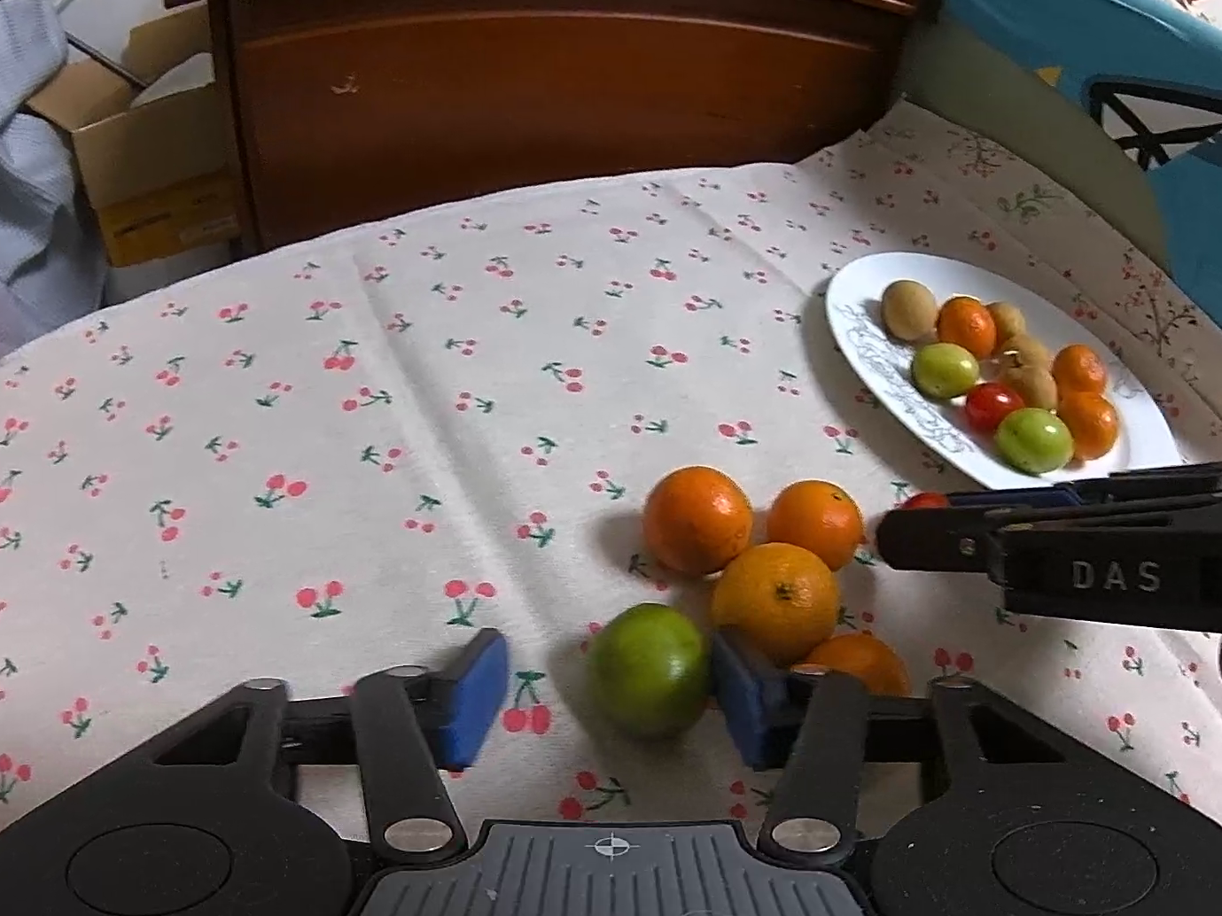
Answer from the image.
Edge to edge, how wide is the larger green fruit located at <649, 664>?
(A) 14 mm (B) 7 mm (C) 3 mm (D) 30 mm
D
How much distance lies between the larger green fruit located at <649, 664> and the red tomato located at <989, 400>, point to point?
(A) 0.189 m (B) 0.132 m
A
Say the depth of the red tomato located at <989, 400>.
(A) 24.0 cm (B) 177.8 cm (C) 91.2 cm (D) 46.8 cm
A
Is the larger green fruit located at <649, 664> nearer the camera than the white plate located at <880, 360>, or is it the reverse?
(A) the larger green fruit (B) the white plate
A
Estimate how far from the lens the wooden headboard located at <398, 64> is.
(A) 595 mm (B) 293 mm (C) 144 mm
B
